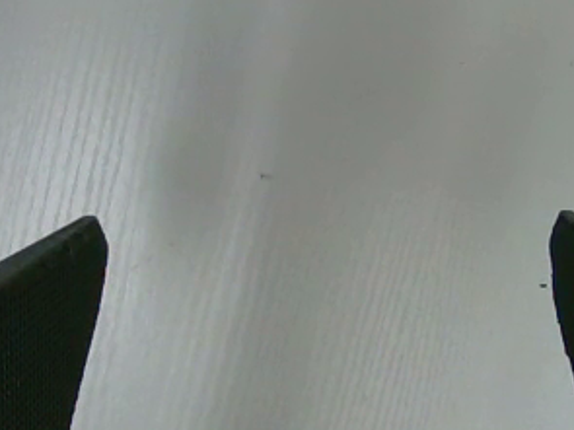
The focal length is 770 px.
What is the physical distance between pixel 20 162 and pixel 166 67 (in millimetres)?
66

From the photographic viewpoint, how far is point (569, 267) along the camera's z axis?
0.444 feet

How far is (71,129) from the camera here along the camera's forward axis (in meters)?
0.297

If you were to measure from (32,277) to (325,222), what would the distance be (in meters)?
0.203

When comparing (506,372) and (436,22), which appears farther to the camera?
(506,372)

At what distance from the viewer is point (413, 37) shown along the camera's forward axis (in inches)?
12.12

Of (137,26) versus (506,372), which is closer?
(137,26)

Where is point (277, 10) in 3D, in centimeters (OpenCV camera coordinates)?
(-0.4, -8.2, 30.0)

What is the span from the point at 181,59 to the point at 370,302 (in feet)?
0.410

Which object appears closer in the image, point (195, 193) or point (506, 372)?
point (195, 193)

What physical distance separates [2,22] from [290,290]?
0.153 m

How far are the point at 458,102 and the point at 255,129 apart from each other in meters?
0.085

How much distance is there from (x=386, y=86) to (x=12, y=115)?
0.482ft

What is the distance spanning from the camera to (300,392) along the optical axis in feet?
1.052

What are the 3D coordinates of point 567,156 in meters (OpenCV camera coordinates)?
(0.121, -0.025, 0.322)

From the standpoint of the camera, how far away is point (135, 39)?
296mm

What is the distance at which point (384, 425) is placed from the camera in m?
0.327

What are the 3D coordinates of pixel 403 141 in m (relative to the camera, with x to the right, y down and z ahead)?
(0.048, -0.031, 0.313)

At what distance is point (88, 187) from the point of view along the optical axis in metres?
0.301

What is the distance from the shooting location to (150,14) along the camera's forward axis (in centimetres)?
29.5

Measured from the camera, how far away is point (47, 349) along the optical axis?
123mm
